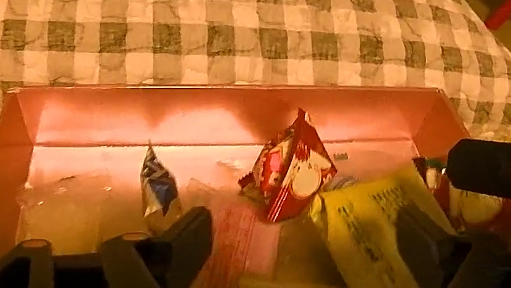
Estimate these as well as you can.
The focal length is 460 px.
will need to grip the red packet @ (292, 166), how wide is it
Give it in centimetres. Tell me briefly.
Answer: For the red packet @ (292, 166), the width is 3.8 cm.
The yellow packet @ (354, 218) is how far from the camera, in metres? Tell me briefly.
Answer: Measured from the camera, the yellow packet @ (354, 218) is 0.194 m away.
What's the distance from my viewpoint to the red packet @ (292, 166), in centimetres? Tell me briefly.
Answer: The camera sees the red packet @ (292, 166) at a depth of 19.9 cm.
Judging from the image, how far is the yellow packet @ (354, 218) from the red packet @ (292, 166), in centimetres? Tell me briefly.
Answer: As the crow flies, the yellow packet @ (354, 218) to the red packet @ (292, 166) is 3.5 cm.
